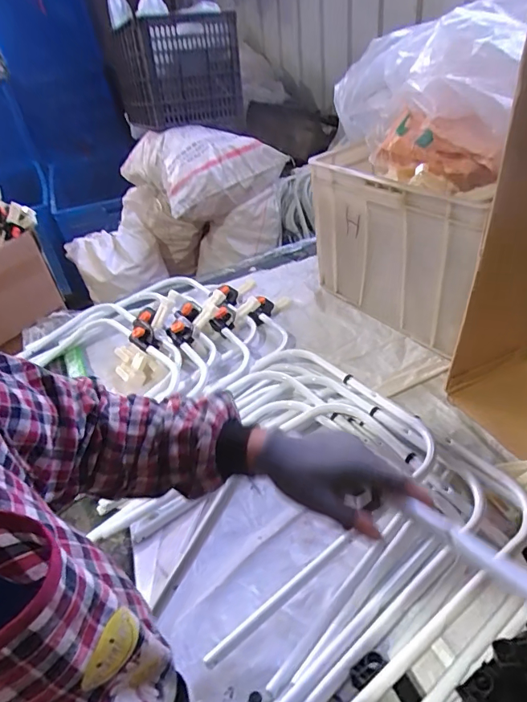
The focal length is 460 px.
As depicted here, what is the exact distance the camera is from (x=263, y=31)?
7.697ft

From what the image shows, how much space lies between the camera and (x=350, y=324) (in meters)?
1.11

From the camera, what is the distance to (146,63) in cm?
173.5

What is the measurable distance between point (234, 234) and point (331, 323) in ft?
2.80

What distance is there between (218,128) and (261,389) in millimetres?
1363

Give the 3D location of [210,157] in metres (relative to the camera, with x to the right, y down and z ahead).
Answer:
(-0.187, -0.689, 1.641)

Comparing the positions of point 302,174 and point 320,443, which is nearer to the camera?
point 320,443

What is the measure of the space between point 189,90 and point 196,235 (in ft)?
1.83

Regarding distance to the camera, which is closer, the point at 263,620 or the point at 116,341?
the point at 263,620

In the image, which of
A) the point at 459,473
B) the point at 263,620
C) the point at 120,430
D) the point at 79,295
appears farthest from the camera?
the point at 79,295

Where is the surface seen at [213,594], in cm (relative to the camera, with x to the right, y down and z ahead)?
(-6.9, 33.4, 63.2)

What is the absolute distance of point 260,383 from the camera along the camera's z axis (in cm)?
90.0

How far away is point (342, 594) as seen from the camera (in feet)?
1.99

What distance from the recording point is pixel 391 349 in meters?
1.01

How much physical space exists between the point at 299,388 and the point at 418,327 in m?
0.32

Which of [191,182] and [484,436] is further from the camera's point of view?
[191,182]

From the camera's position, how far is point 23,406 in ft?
1.13

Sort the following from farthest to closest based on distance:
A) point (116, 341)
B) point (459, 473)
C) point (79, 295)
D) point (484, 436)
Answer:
point (79, 295) → point (116, 341) → point (484, 436) → point (459, 473)

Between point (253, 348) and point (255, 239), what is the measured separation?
0.88m

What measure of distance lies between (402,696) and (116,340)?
897 mm

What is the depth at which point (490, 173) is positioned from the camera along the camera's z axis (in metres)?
0.83

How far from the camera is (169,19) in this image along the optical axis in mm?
1659

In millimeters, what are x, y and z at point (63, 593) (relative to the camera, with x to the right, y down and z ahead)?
(-80, 98, 185)
